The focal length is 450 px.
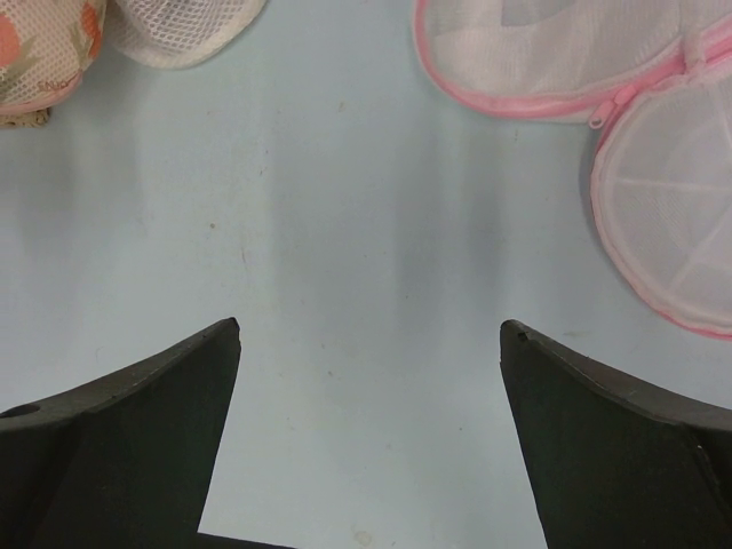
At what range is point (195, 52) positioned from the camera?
0.327m

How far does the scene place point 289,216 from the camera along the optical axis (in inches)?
12.84

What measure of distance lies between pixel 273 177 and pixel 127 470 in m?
0.271

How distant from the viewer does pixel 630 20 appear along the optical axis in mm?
219

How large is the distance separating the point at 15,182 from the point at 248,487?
34.6cm

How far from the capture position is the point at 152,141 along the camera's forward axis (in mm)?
360

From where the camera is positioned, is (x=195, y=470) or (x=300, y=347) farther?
(x=300, y=347)

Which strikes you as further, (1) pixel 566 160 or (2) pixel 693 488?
(1) pixel 566 160

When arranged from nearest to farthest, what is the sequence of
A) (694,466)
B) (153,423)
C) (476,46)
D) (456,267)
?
1. (694,466)
2. (153,423)
3. (476,46)
4. (456,267)

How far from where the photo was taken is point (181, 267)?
356mm

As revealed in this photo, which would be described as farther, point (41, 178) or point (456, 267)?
point (41, 178)

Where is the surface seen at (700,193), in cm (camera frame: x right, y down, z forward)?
(18.2, -4.6, 24.4)

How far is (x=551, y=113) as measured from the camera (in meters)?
0.251

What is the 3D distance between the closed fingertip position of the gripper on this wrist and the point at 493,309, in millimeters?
158

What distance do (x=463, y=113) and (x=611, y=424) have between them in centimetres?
24.7

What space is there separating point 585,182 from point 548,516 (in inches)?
8.45

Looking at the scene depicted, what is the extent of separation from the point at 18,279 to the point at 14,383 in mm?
99

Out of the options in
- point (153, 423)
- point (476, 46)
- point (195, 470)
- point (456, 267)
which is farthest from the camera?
point (456, 267)

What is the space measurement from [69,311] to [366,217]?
0.286 metres

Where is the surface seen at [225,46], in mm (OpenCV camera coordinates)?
(-110, -176, 337)

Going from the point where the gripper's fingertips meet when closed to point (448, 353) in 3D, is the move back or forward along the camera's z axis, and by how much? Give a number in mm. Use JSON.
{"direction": "forward", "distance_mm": 147}

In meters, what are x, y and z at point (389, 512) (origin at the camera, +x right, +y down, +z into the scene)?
(0.013, 0.166, 0.313)

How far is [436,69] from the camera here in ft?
0.821

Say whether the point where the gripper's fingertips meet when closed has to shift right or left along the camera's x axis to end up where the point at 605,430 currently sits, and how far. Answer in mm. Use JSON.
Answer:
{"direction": "right", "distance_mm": 44}

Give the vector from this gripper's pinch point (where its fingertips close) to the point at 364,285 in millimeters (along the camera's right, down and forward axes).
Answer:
(-4, -12, 162)

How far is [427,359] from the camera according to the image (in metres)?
0.300

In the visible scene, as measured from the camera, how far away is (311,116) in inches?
12.53
